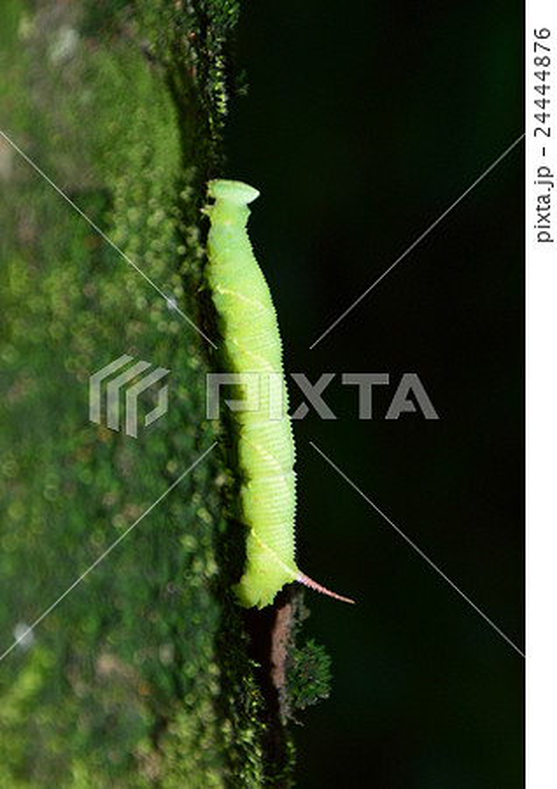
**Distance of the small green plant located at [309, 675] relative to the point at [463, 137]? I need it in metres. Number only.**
0.093

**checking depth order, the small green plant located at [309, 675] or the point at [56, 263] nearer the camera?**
point at [56, 263]

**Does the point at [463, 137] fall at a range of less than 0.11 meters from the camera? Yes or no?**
No.

